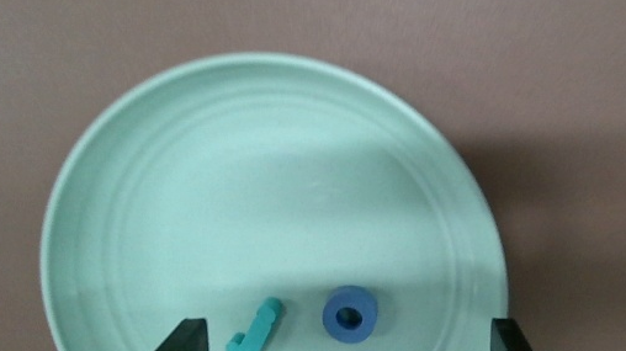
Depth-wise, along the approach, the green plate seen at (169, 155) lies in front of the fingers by 2.0 inches.
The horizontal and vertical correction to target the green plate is 3.3 inches to the left and 2.2 inches up.
